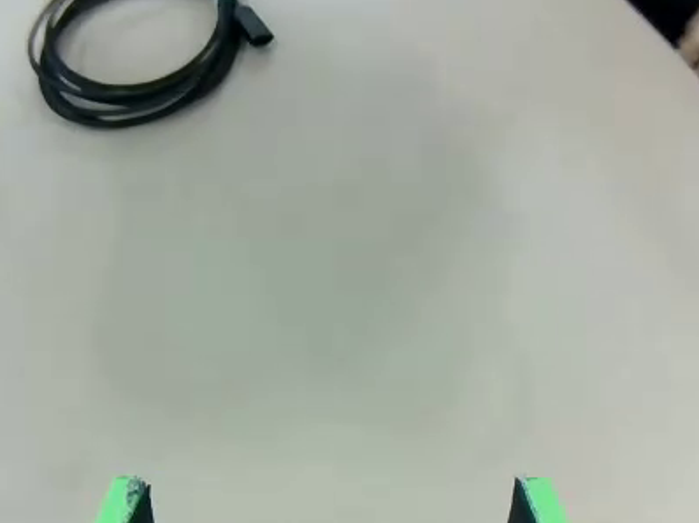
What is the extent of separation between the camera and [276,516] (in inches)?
11.59

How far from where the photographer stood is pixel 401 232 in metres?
0.361

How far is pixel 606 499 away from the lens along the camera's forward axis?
11.91 inches

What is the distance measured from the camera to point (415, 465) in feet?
1.010

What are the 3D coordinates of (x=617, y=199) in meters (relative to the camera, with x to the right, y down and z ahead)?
(0.169, -0.042, 0.378)

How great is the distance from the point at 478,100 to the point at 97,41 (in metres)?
0.270

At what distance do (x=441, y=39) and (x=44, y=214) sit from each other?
28.7 centimetres

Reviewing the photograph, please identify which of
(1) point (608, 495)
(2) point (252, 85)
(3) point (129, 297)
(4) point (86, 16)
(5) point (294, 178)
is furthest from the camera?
(4) point (86, 16)

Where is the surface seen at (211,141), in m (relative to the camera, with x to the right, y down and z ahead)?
(-0.084, -0.076, 0.384)

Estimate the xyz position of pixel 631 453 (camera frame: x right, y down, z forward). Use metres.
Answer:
(0.156, 0.100, 0.313)

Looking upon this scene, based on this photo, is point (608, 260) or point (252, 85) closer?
point (608, 260)

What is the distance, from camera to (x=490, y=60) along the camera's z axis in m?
0.419

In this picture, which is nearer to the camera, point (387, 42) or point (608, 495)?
point (608, 495)

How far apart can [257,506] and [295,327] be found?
96 millimetres

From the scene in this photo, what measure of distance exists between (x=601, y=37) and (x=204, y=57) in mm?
287

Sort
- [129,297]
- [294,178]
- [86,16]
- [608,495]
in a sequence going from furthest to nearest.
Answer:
[86,16] > [294,178] > [129,297] > [608,495]

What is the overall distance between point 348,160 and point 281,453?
6.93 inches

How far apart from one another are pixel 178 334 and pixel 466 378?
0.156 m

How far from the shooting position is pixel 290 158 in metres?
0.379

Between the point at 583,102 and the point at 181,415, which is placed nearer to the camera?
the point at 181,415

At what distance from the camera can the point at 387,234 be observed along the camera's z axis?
361 mm

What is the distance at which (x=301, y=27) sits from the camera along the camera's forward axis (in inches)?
16.75

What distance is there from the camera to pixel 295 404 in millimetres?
319
